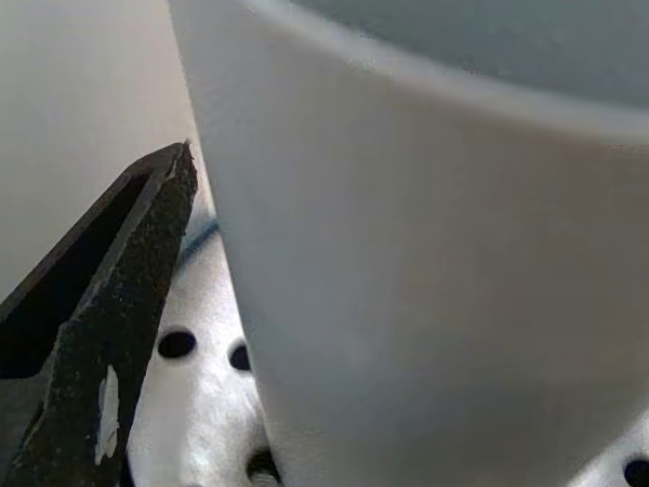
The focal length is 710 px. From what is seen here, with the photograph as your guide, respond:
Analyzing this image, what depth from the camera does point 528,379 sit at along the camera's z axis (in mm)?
71

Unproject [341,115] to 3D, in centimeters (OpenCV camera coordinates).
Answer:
(0.1, -1.0, 5.2)

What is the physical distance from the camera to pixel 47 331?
0.090 m

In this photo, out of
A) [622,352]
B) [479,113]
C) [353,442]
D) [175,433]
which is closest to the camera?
[479,113]

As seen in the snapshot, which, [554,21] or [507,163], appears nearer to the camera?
[507,163]

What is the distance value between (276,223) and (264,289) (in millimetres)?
16

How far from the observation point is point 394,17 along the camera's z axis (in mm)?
111

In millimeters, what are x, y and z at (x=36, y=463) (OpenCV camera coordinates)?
(-28, 21, 73)

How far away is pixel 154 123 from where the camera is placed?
0.566 ft

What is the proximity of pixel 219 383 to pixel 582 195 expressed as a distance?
118 millimetres

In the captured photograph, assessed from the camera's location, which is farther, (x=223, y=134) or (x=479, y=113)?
(x=223, y=134)

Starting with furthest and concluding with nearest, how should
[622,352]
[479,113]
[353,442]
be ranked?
[353,442]
[622,352]
[479,113]

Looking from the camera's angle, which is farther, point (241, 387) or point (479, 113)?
point (241, 387)

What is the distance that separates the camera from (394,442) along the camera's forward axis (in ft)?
0.291

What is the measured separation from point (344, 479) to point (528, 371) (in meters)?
0.046

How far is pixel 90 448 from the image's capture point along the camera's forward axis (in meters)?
0.085

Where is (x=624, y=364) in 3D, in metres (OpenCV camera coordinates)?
(0.030, 0.012, 0.069)

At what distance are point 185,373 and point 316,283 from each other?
0.091 m

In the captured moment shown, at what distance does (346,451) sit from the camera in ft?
0.322

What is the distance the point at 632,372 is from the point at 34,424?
6.1cm

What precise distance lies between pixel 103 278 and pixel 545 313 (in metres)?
0.056

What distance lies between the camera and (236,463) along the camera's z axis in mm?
144

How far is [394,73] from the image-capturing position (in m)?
0.046
